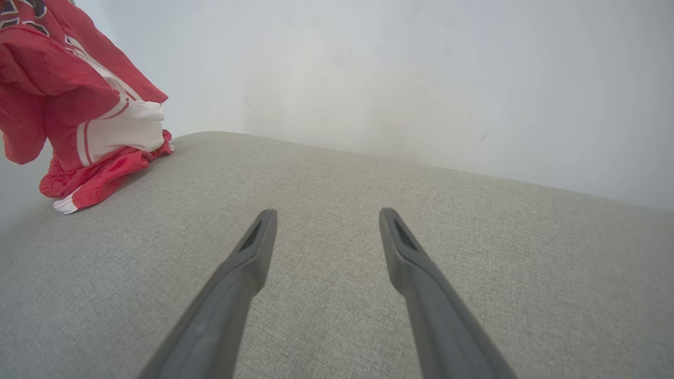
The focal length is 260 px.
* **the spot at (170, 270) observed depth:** 21.3 cm
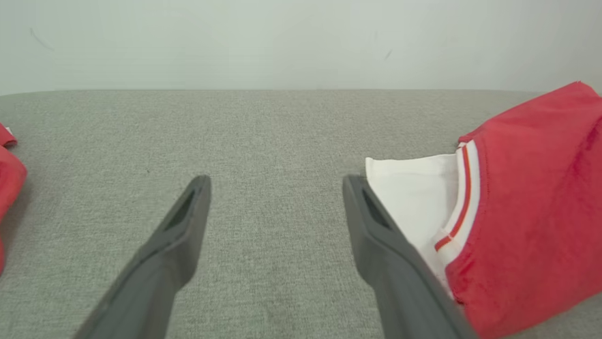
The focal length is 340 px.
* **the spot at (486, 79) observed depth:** 65.1 cm
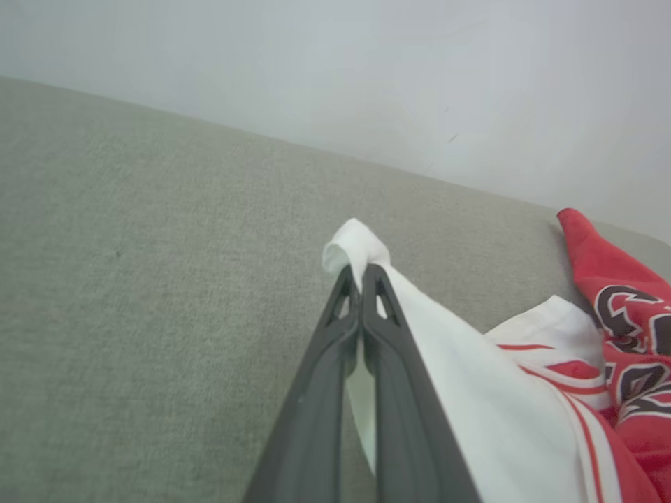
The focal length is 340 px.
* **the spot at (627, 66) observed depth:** 45.5 cm
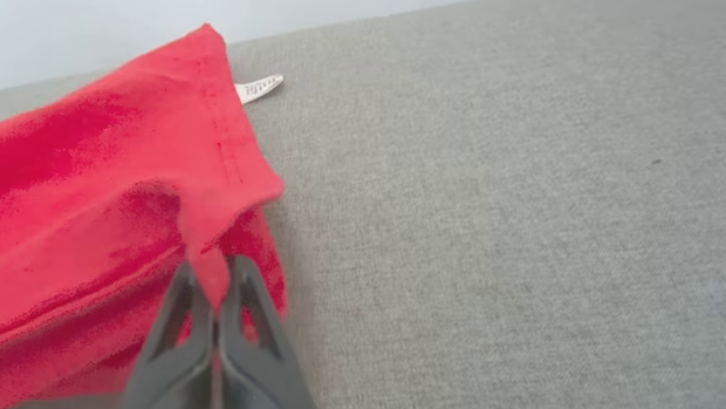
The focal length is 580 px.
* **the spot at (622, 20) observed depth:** 34.3 cm
